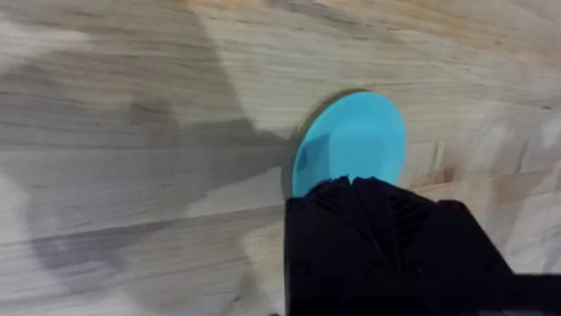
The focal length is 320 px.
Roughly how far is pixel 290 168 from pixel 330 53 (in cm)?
8.2

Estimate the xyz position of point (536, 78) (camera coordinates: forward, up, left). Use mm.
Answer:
(377, 98, -306)

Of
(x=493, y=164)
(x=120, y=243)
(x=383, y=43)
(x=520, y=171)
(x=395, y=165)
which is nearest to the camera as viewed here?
(x=120, y=243)

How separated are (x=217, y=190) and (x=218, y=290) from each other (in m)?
0.079

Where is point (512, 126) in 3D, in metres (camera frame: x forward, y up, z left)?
(0.385, 0.041, -0.283)

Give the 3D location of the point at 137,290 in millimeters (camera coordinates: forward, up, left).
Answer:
(196, -79, 86)

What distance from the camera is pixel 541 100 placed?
402mm

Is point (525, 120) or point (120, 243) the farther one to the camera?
point (525, 120)

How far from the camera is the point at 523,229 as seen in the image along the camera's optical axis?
52.8cm

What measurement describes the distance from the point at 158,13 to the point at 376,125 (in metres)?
0.172

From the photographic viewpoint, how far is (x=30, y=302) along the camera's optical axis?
0.165 m

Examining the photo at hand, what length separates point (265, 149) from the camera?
212 millimetres

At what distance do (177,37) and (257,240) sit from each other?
145mm

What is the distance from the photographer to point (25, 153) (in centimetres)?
14.5

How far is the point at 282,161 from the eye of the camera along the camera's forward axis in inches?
8.75

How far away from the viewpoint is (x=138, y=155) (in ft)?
0.561

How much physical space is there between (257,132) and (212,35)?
6.3cm

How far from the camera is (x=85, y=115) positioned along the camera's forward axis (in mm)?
153

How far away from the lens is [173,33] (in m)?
0.162

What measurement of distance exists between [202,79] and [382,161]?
0.543 feet

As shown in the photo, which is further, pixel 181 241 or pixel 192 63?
pixel 181 241

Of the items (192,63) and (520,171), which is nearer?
(192,63)

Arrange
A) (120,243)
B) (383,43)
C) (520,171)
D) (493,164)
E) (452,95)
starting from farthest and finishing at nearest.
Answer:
(520,171) → (493,164) → (452,95) → (383,43) → (120,243)
